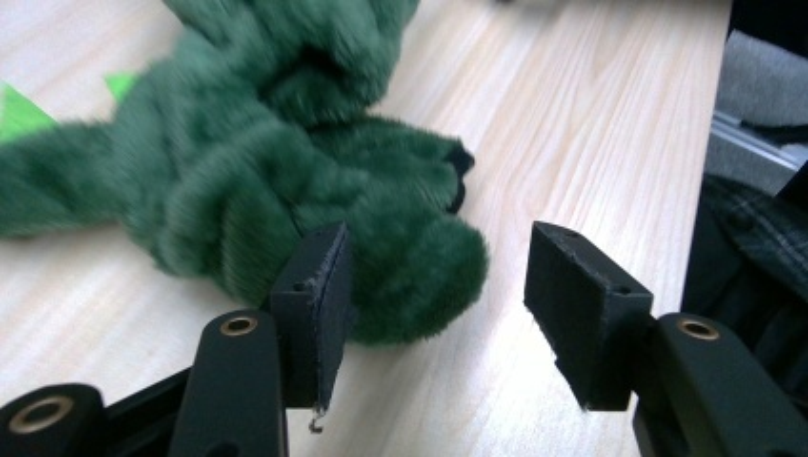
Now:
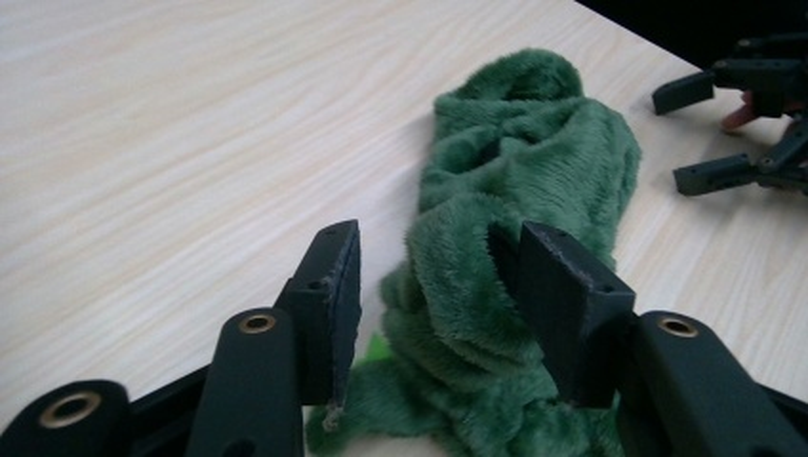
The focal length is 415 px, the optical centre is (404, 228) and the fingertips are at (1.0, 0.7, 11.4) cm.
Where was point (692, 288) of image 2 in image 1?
[513, 97]
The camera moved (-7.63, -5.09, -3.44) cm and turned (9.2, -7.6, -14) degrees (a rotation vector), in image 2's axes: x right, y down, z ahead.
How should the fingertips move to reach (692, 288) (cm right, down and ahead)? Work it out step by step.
Same point in image 1: (513, 97)
Lens distortion: small
With the camera's turn undone = (513, 97) rotated by (-9.2, 7.6, 14) degrees = (591, 199)
Parallax in x = 591 - 692 = -101 px
Pixels from centre = 591 - 404 = 187 px
Depth = (focal length * move right - pixels from centre * move ahead) / parallax = (415 * (-7.63) - 187 * (-3.44)) / (-101) = (-3166.45 - (-643.28)) / (-101) = -2523.17 / (-101) = 25.0 cm
Right of the camera: about 17.6 cm
Down from the camera: about 3.6 cm
From the fingertips = (right, down, depth) - fingertips = (17.6, 3.6, 25.0) - (1.0, 0.7, 11.4) = (16.6, 2.9, 13.6) cm
Would the fingertips close on that exact spot? no
